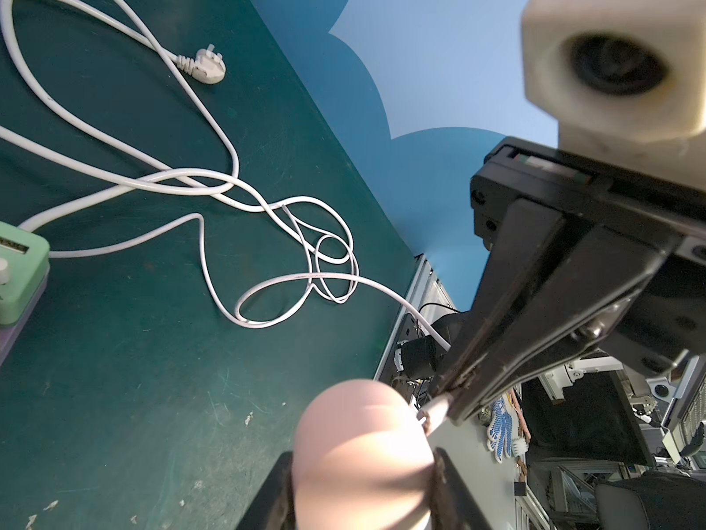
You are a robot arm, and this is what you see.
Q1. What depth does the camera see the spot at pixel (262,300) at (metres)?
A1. Roughly 0.345 metres from the viewpoint.

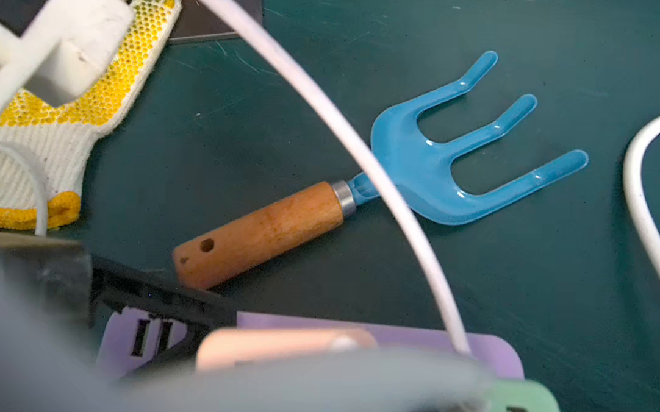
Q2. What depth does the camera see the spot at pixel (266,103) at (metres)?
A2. Roughly 0.251 metres from the viewpoint.

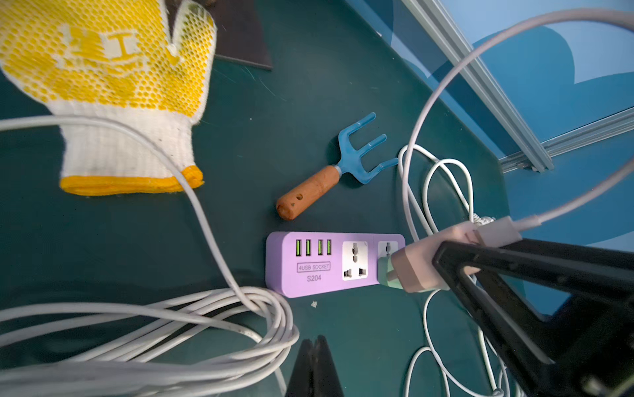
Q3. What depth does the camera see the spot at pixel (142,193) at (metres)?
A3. Roughly 0.155 metres from the viewpoint.

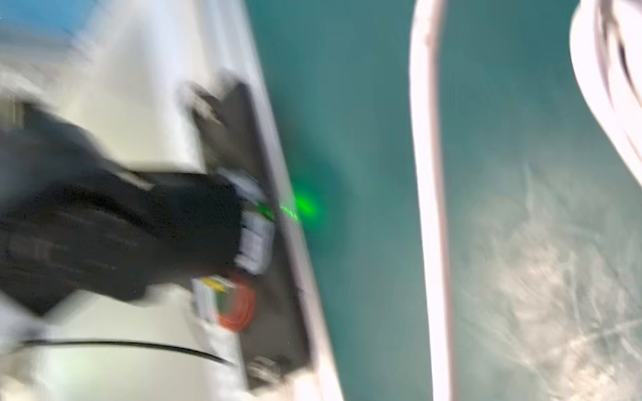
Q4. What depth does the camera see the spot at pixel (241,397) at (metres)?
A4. Roughly 0.347 metres from the viewpoint.

